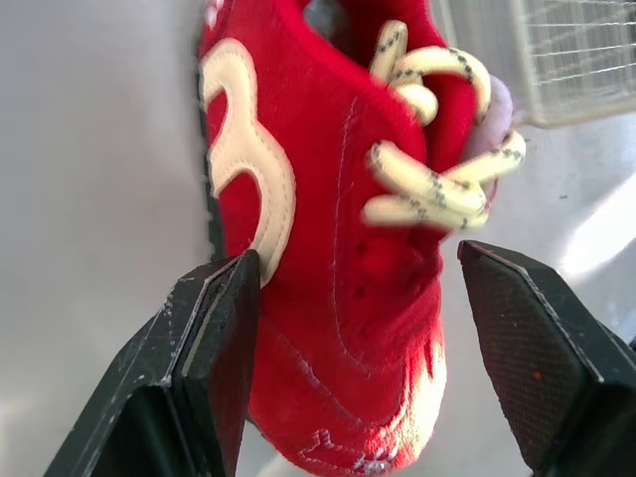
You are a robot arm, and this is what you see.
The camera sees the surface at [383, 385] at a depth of 10 centimetres.
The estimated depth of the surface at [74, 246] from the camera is 10 centimetres.
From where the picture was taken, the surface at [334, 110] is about 8 centimetres away.
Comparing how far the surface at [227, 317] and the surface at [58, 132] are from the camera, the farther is the surface at [58, 132].
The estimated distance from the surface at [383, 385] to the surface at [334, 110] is 7 centimetres.
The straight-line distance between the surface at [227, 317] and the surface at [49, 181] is 7 centimetres.
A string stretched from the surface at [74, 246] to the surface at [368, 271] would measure 8 centimetres.
